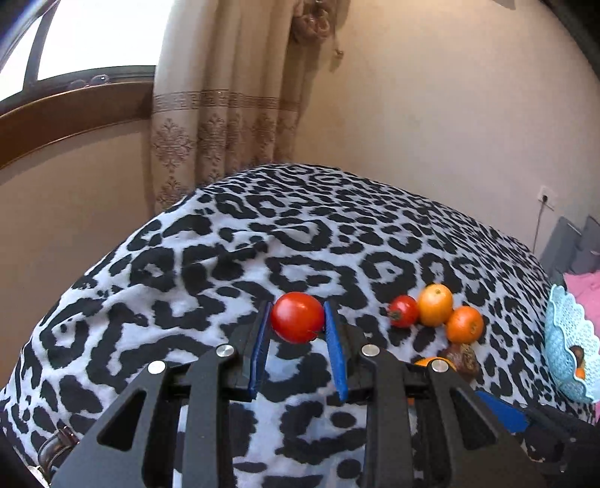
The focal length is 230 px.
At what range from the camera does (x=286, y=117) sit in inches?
42.29

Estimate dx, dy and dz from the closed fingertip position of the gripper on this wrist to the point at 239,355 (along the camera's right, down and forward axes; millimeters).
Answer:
(-22, 6, -51)

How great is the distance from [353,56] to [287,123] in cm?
52.7

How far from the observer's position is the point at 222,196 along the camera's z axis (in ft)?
0.96

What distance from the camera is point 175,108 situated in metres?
0.45

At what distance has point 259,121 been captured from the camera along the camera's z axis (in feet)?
2.71

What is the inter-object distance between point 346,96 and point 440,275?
1.09 m

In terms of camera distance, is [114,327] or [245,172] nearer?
[114,327]

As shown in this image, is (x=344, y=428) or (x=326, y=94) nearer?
(x=344, y=428)

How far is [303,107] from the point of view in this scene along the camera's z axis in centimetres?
109.2

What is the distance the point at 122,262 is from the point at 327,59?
4.201 ft

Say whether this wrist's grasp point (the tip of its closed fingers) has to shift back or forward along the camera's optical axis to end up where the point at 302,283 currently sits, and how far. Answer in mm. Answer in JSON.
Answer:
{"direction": "forward", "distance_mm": 82}

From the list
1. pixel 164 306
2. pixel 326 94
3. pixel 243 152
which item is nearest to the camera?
pixel 164 306

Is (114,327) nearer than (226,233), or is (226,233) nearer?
(114,327)

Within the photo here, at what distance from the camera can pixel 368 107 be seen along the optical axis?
3.163ft

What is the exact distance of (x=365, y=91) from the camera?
3.046 ft

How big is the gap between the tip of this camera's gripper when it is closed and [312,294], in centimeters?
7.5

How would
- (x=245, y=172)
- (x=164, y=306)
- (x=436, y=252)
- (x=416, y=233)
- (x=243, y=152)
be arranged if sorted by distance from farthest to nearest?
(x=243, y=152)
(x=245, y=172)
(x=416, y=233)
(x=436, y=252)
(x=164, y=306)

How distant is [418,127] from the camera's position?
90.9 centimetres

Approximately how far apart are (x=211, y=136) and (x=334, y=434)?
0.66 meters

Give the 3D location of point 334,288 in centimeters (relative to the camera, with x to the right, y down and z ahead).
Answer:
(3.5, 3.8, 21.3)

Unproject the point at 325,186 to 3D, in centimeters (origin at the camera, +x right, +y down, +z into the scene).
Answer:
(5.3, -11.5, 42.2)

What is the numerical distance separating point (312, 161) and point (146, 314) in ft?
3.97

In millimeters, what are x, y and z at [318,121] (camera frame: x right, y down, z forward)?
(113, -673, 1099)

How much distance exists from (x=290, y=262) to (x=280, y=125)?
3.549 feet

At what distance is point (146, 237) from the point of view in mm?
211

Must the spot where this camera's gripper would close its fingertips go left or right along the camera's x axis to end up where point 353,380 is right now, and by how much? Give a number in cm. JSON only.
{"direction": "right", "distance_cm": 1.9}
